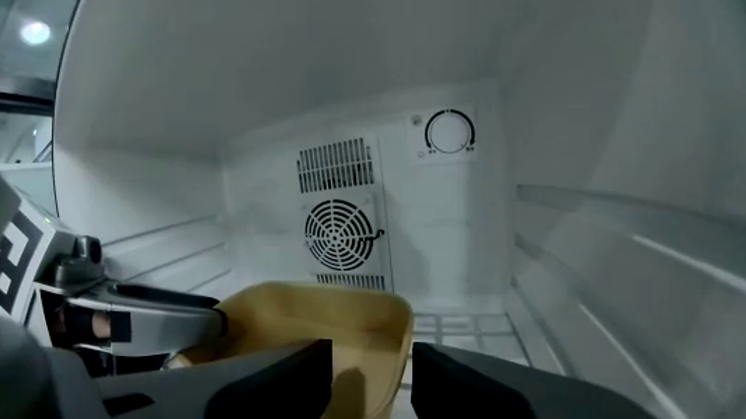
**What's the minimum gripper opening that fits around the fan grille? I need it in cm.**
8.1 cm.

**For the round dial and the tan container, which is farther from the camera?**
The round dial.

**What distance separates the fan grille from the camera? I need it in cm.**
22.0 cm.

